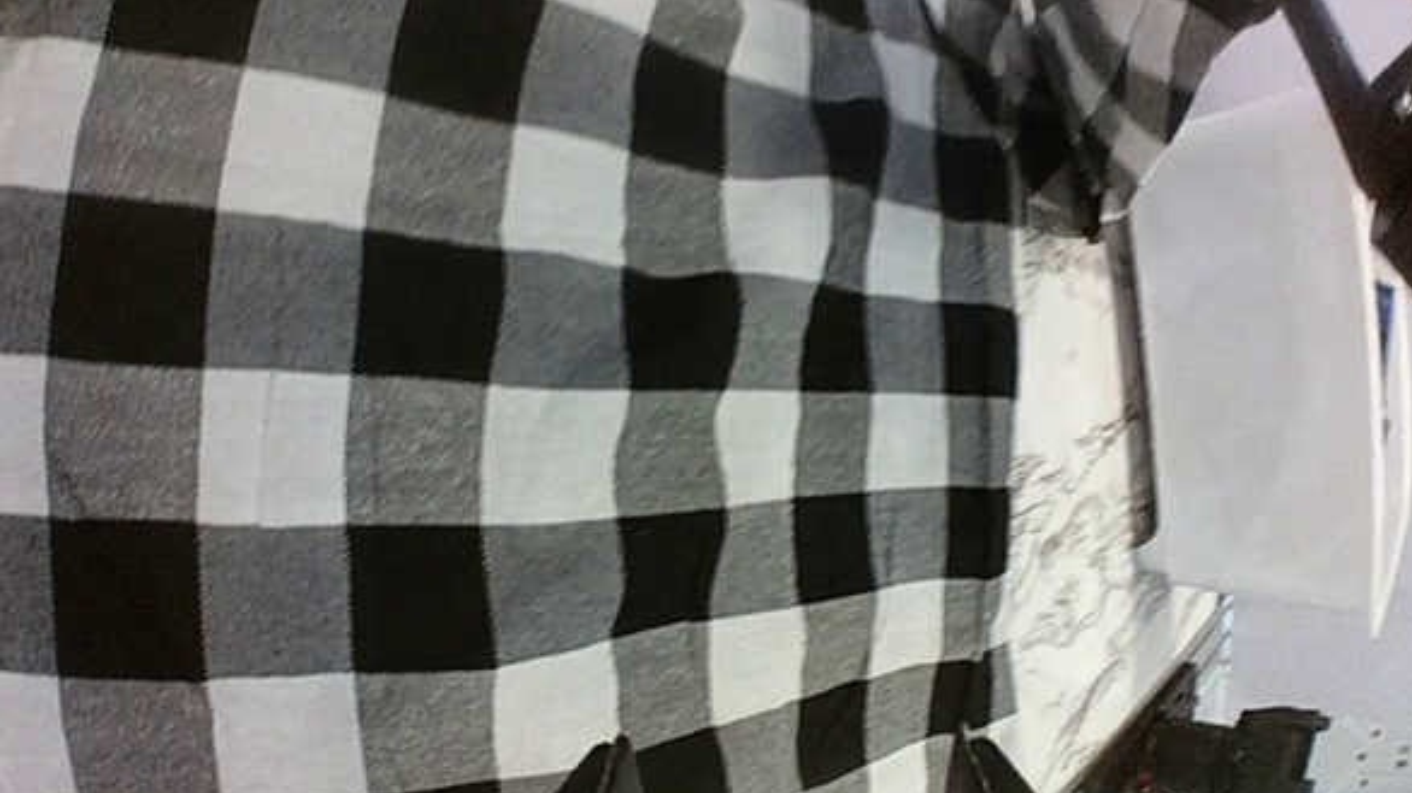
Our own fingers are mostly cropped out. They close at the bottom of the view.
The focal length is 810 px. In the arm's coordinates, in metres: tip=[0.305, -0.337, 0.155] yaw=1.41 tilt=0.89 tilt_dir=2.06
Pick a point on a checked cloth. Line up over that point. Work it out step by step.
Checked cloth: pixel (521, 155)
Where the gripper would land: (426, 590)
Error right in the picture ≈ 0.029 m
Error up in the picture ≈ 0.120 m
Picture right, in the arm's axes = (cos(yaw), sin(yaw)) = (cos(1.41), sin(1.41)) = (0.160, 0.987)
Picture up, in the arm's axes = (-sin(yaw), cos(yaw)) = (-0.987, 0.160)
Move = error right · picture right + error up · picture up = 0.029 · (0.160, 0.987) + 0.120 · (-0.987, 0.160) = (-0.114, 0.048) m
Goal = tip + move = (0.305, -0.337) + (-0.114, 0.048) = (0.191, -0.289) m
Distance to move = √((-0.114)² + 0.048²) = 0.124 m
Lined up before moving (within 0.02 m)? 0.124 ≥ 0.02, so no
